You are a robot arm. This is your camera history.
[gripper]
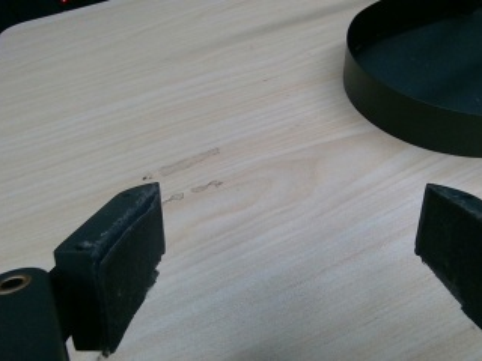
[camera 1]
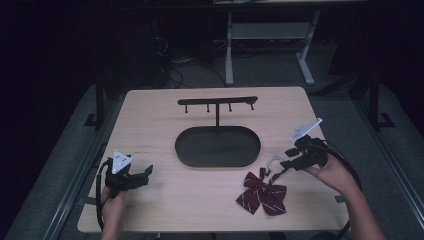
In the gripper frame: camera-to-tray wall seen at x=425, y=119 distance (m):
0.179
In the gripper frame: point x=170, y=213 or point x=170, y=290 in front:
point x=170, y=290
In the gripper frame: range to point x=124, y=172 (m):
0.220
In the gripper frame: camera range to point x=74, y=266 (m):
0.066
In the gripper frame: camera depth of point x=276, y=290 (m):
0.155
